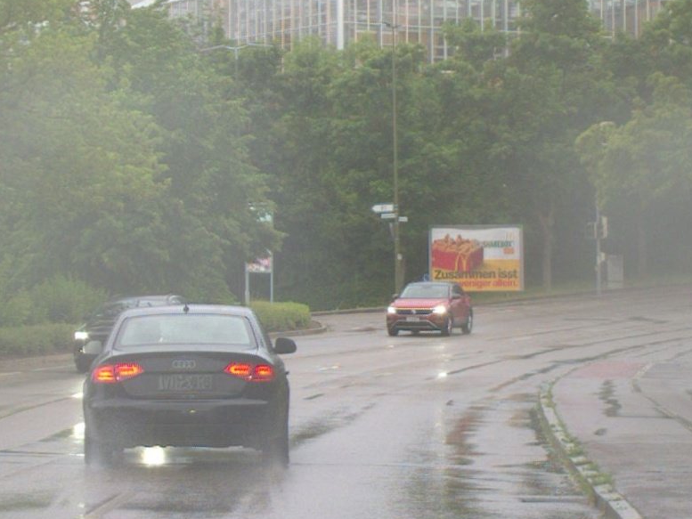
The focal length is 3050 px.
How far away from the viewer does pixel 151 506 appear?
81.6ft

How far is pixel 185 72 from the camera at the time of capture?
77373mm

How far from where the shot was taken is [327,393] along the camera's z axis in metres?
27.6

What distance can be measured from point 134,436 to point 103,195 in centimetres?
5027

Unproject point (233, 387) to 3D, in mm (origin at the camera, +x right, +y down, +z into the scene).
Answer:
(-917, 1039, 24916)

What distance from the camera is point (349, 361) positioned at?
25.0 meters

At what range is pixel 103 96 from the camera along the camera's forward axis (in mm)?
64974

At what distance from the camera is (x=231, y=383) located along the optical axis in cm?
2469

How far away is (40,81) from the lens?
2569 inches

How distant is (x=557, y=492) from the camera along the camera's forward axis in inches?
868

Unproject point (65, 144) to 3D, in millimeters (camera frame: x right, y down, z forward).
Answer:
(-5995, -2442, 65070)

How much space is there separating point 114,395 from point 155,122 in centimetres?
4393

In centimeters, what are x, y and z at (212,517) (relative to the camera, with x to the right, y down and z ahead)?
(-109, 210, 2486)

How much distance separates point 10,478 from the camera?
2272 cm

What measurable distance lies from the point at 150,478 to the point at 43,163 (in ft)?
136
